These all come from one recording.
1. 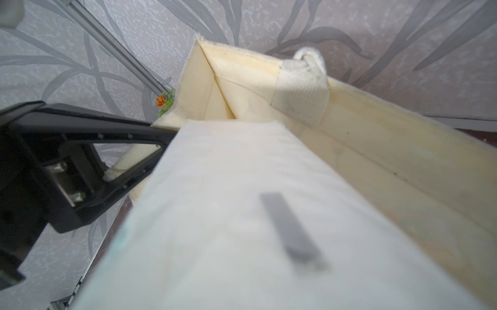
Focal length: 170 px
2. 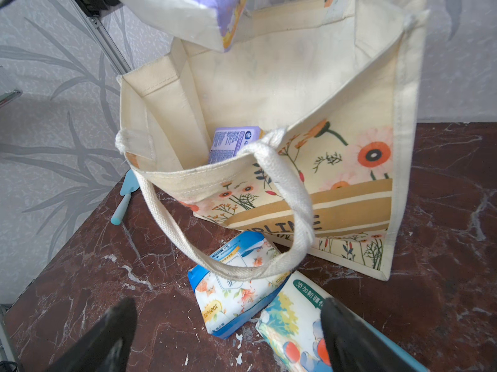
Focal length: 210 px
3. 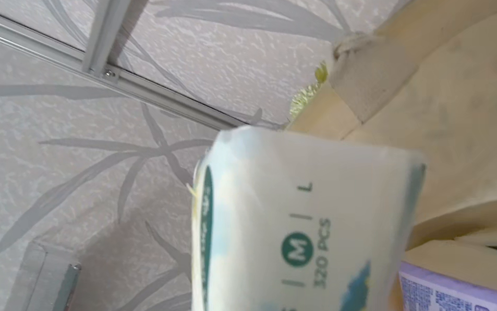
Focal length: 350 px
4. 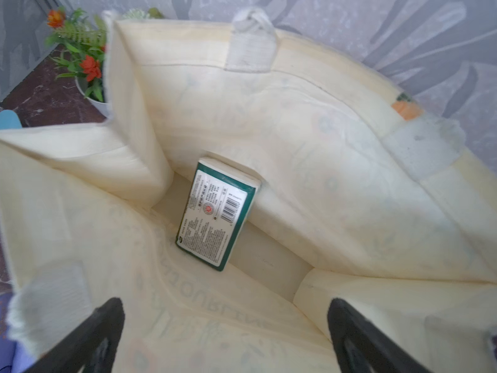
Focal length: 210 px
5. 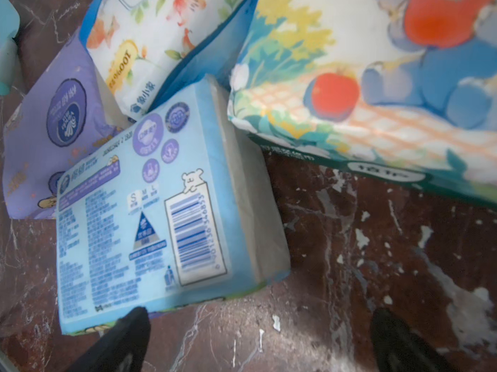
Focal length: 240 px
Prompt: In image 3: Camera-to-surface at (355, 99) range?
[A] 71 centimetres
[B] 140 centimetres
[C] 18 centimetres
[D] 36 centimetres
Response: C

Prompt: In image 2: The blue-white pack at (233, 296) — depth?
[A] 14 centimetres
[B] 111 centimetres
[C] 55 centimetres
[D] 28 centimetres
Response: D

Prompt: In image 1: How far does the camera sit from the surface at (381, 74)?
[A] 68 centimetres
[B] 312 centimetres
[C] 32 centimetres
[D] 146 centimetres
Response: C

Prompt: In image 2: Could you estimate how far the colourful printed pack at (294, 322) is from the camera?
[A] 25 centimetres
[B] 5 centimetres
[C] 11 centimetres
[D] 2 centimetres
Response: A

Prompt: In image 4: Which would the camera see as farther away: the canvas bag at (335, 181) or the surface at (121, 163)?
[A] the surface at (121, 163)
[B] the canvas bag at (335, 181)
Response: B

